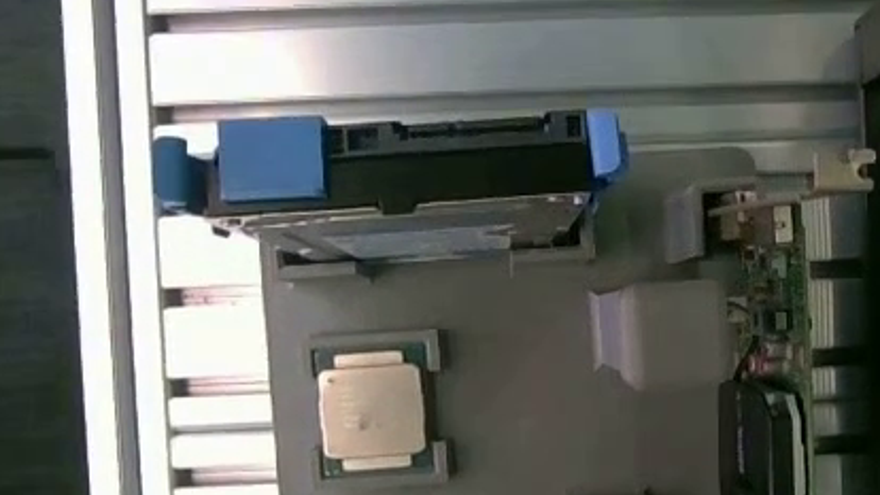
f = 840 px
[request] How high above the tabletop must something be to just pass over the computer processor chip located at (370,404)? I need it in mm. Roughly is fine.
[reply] 16
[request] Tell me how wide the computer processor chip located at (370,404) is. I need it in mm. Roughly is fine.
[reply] 43
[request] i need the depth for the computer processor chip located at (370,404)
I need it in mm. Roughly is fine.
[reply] 349
